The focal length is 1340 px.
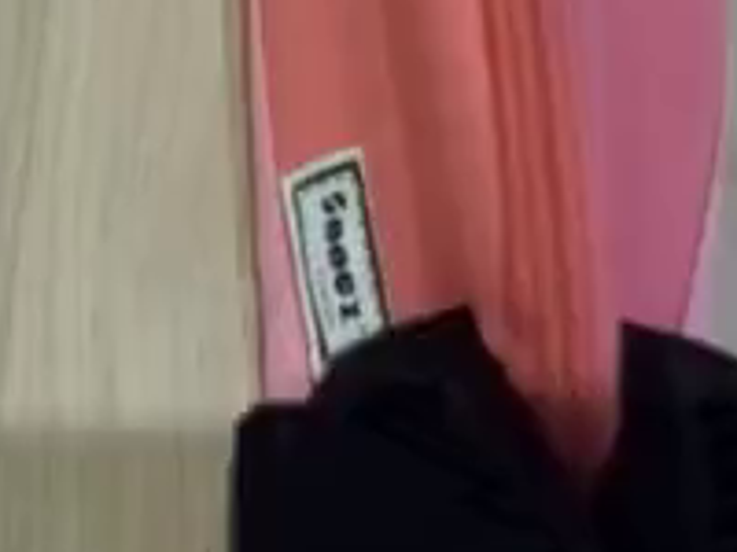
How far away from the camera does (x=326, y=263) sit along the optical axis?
8.60 inches

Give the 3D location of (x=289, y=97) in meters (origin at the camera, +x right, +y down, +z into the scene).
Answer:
(-0.014, -0.030, 0.226)

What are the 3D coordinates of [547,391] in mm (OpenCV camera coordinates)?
(23, 15, 183)

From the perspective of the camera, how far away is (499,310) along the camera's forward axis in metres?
0.188

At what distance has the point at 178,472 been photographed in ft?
0.858

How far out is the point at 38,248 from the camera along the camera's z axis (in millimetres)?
268

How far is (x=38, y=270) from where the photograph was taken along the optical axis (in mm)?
267

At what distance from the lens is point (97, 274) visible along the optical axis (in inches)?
10.57

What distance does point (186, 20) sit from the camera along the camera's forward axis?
282 mm

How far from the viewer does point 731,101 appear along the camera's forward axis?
28.9cm

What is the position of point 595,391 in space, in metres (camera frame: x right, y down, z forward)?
(0.029, 0.015, 0.182)

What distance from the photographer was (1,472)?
10.16 inches
